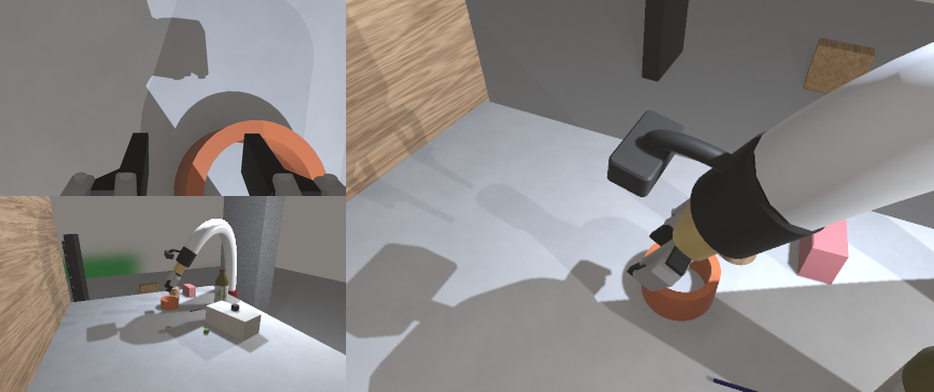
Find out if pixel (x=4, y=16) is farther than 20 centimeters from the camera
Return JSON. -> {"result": true}
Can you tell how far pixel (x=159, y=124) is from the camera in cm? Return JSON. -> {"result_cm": 27.7}
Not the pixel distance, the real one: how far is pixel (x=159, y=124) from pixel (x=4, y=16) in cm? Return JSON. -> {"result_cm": 14.7}
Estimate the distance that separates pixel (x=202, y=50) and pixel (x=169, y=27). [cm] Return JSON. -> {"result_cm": 3.2}
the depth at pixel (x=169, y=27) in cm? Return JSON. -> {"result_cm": 29.4}
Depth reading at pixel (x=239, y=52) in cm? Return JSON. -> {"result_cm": 30.0}
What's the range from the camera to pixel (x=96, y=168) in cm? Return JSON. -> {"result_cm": 26.4}
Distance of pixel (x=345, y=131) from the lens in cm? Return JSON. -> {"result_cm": 30.1}
